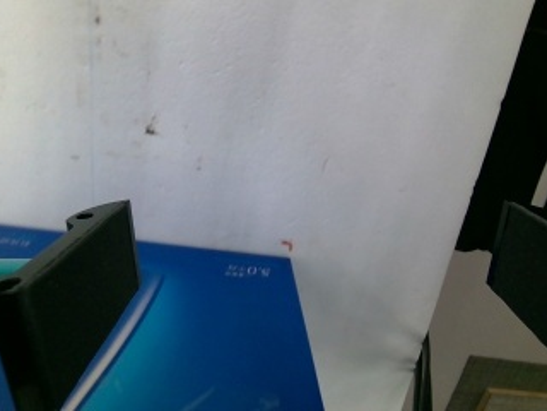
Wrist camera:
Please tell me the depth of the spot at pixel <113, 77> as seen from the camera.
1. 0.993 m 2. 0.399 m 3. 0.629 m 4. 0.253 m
4.
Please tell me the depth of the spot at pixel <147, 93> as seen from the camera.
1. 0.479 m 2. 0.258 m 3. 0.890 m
2.
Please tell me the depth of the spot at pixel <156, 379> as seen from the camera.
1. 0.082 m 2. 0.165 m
2.
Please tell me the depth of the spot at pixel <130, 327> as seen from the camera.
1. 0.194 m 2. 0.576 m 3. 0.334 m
1.
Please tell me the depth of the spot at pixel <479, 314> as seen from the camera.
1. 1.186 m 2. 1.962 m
1.
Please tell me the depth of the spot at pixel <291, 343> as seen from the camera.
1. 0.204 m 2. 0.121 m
1.
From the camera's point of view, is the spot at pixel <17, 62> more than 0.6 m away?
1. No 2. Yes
1.
